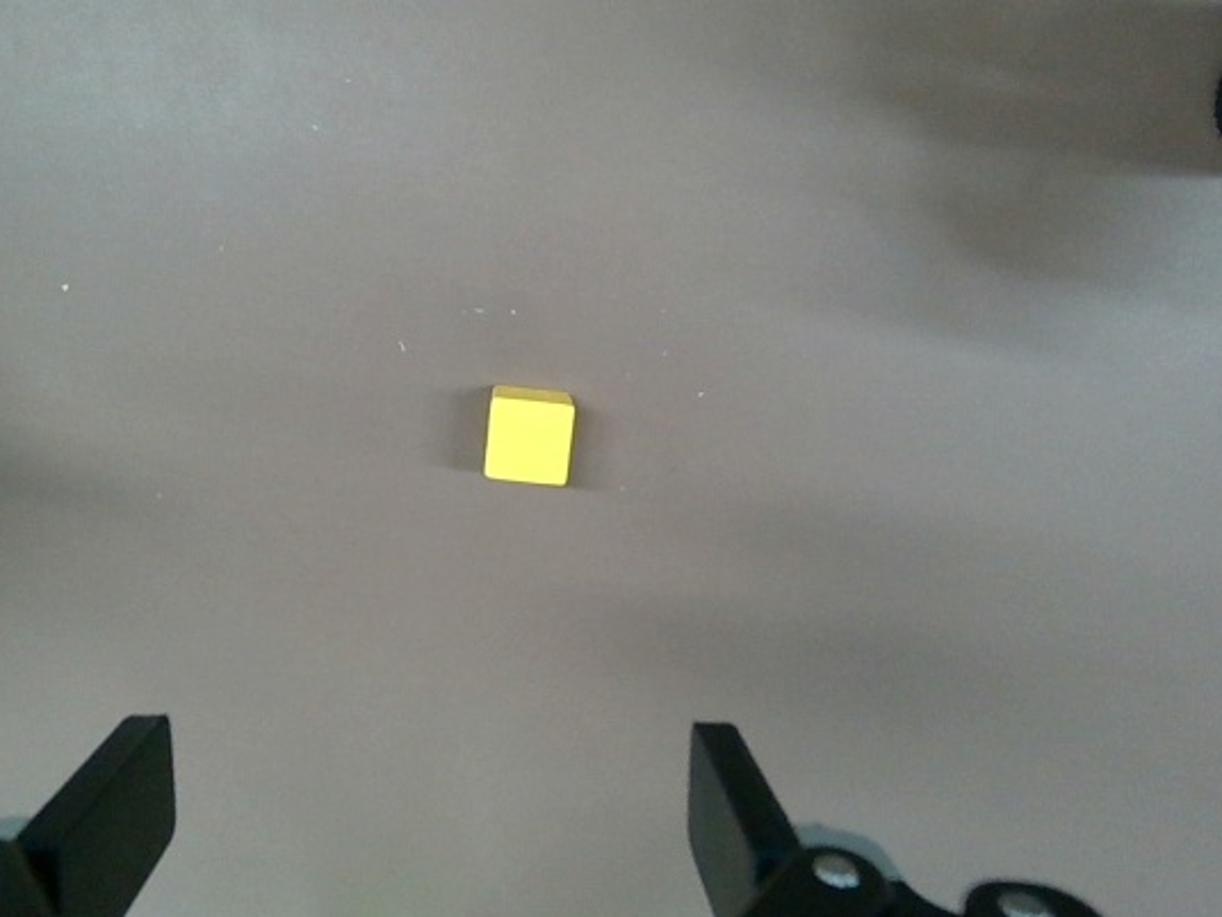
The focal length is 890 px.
### How wide is the yellow block, so I know how far to open the claw? No need to be exact.
approx. 0.05 metres

### Estimate the camera's range to the yellow block. No need to be exact.
approx. 0.53 metres

